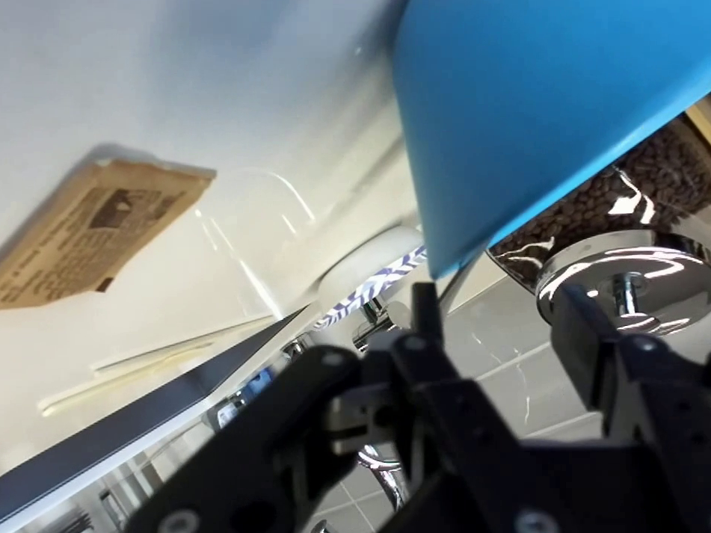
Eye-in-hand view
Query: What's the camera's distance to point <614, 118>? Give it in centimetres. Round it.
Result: 9 cm or so.
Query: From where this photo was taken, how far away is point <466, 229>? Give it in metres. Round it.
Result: Its depth is about 0.12 m.
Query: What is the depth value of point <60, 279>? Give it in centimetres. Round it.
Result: About 16 cm.
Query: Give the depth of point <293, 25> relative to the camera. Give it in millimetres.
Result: It's 125 mm away.
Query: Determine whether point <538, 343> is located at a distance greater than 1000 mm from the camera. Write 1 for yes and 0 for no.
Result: 0
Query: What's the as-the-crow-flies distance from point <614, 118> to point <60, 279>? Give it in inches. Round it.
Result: Approximately 6 in.
